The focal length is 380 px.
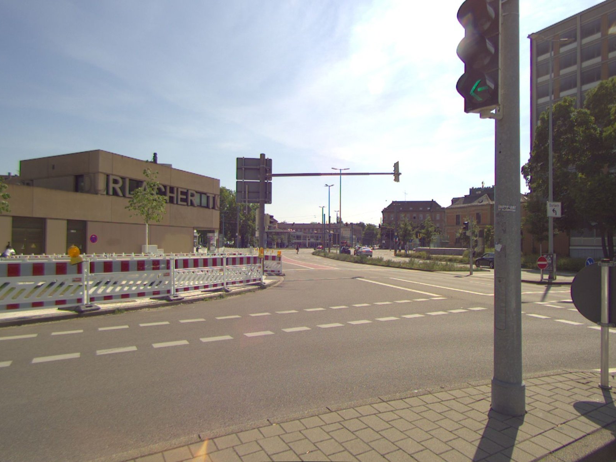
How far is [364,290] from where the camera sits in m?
12.1

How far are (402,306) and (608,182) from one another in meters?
33.1

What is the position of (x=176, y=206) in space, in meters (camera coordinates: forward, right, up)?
(32.16, -11.15, 2.02)

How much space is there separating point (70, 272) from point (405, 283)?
10729 millimetres

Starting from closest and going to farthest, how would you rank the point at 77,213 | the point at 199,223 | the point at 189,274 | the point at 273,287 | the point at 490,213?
the point at 490,213 < the point at 273,287 < the point at 189,274 < the point at 77,213 < the point at 199,223

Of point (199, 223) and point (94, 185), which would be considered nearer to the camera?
point (94, 185)

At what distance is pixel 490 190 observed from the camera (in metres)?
3.14

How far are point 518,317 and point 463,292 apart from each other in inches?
162

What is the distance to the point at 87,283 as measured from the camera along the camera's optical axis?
47.6ft

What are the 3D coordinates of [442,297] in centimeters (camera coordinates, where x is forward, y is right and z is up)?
(1054, 375, -178)

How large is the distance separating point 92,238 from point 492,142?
27202mm

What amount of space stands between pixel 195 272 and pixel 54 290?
179 inches

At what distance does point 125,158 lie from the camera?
2761 centimetres

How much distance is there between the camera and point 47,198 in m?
22.6

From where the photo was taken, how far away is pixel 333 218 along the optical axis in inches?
3027

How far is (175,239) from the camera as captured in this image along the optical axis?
105 ft

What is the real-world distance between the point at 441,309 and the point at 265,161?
14110 millimetres

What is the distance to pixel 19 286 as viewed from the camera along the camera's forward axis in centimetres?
1418

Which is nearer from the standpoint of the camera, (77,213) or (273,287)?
(273,287)

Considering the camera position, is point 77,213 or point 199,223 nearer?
point 77,213

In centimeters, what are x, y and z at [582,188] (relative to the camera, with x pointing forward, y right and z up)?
(3335, 2421, 361)

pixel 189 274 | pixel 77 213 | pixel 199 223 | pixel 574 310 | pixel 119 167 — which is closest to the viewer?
pixel 574 310

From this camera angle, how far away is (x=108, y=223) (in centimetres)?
2630
